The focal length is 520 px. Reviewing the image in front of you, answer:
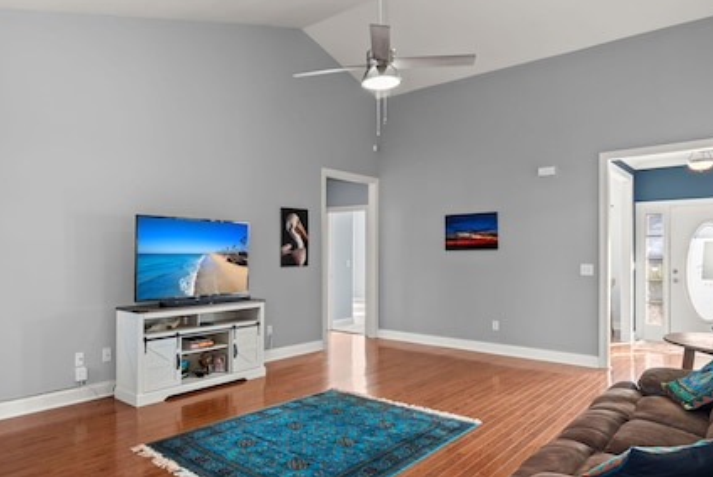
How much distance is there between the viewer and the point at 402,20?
19.1 feet

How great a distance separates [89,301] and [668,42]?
19.5 ft

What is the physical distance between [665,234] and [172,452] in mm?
7143

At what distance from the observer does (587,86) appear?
596 cm

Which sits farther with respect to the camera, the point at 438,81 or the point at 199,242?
the point at 438,81

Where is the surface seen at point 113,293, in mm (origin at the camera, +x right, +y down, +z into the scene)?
(-2143, 482, 4405)

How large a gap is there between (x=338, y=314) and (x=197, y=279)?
15.9ft

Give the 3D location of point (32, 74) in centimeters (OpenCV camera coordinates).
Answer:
(-253, -128, 390)

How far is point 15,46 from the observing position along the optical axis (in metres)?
3.81

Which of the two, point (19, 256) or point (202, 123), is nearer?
point (19, 256)

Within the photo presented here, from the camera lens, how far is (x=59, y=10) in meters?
4.04

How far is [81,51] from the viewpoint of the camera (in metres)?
4.21

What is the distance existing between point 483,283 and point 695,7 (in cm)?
338

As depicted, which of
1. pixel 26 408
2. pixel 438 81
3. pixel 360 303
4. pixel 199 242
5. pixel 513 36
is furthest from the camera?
pixel 360 303

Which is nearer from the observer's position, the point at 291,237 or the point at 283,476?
the point at 283,476

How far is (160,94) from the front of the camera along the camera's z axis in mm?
4804

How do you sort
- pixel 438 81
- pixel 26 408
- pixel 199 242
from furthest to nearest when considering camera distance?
1. pixel 438 81
2. pixel 199 242
3. pixel 26 408

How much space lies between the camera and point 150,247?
4421 mm

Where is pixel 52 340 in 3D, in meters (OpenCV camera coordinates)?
(-2.45, 0.82, 3.98)

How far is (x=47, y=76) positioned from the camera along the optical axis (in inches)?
157

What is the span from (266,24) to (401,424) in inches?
172

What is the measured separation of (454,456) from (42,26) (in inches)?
172

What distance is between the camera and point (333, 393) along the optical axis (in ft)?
14.9
